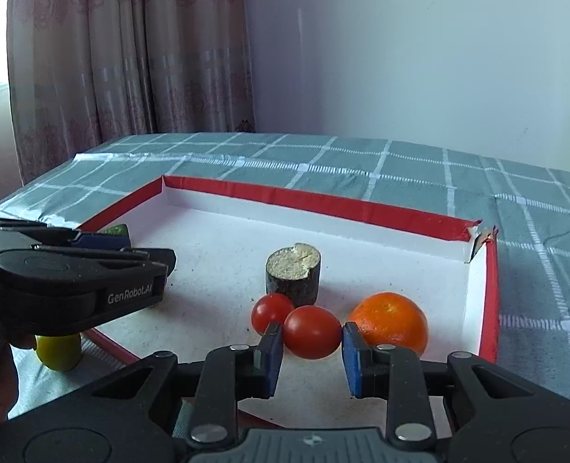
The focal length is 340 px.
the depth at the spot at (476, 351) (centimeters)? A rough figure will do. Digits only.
16

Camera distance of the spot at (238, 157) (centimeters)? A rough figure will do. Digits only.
47

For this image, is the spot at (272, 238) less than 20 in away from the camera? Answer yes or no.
yes

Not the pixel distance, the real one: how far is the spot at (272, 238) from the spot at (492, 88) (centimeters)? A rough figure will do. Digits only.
87

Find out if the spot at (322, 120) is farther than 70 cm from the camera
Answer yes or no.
yes

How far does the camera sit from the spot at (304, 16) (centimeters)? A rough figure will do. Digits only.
103

